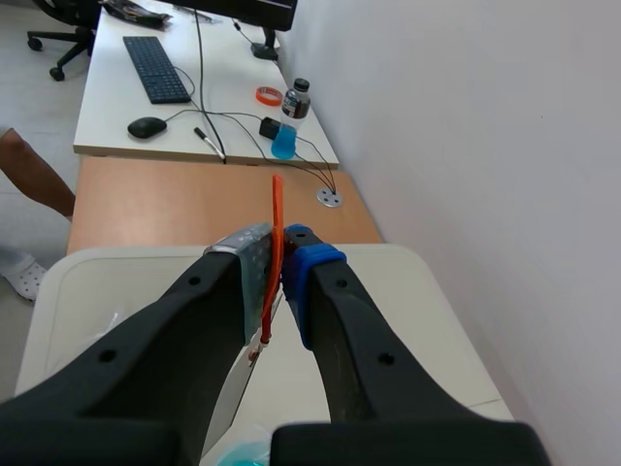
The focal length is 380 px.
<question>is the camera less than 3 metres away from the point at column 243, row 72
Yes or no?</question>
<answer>yes</answer>
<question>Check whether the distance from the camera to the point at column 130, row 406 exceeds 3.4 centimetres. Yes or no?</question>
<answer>yes</answer>
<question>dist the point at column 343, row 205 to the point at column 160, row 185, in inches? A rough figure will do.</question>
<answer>18 inches</answer>
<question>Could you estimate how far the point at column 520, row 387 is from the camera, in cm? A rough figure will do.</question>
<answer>63 centimetres</answer>
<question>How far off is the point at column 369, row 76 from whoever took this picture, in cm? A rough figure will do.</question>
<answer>101 centimetres</answer>
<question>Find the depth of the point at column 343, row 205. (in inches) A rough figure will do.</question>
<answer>40 inches</answer>
